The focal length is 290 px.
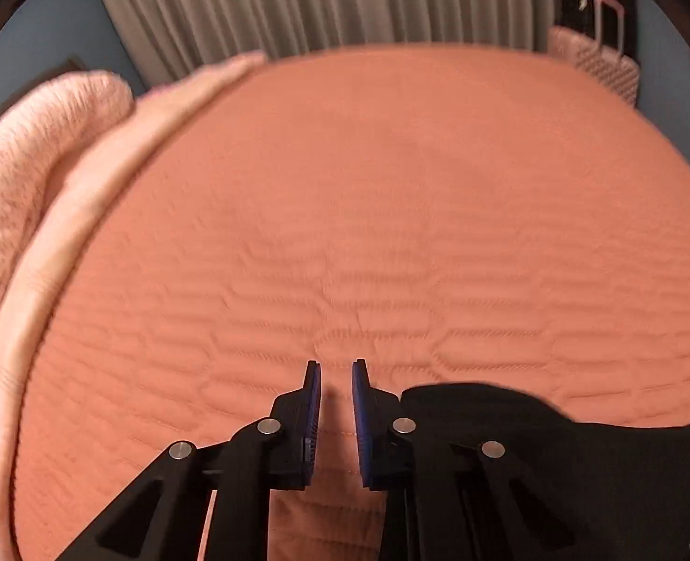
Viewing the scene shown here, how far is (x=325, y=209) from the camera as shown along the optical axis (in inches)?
12.59

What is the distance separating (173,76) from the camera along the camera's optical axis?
128.1cm

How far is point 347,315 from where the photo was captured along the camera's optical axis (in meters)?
0.24

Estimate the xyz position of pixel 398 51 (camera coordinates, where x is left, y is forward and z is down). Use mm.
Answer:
(-190, 770, -799)

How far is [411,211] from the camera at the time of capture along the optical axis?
298 millimetres

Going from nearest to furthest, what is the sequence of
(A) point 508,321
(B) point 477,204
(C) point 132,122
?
1. (A) point 508,321
2. (B) point 477,204
3. (C) point 132,122

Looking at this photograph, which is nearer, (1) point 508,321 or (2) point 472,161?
(1) point 508,321

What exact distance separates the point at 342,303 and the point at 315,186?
175mm

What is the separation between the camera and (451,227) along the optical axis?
0.28 meters

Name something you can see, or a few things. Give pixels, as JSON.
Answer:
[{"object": "fluffy pink blanket", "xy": [24, 171]}, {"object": "pants", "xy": [501, 405]}]

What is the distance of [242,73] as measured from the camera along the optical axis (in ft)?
2.68

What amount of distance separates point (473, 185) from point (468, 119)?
0.21m

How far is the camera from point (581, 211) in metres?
0.27

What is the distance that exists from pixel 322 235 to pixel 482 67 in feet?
2.61

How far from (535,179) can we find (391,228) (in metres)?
0.22

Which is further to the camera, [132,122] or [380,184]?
[132,122]

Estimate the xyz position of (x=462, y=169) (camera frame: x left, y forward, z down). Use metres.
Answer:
(-0.150, 0.333, -0.143)

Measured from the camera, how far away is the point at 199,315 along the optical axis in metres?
0.26
